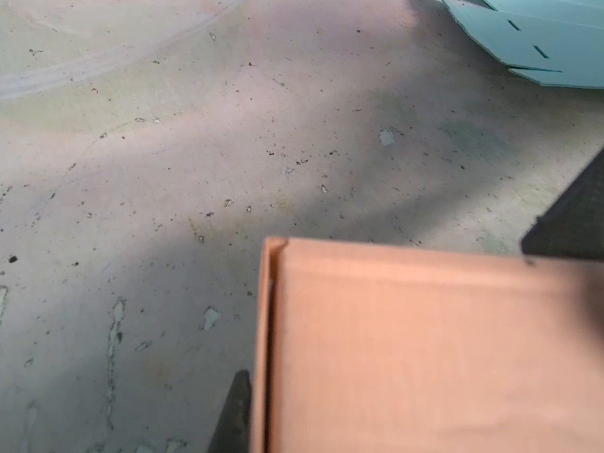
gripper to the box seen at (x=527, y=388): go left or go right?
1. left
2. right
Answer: 2.
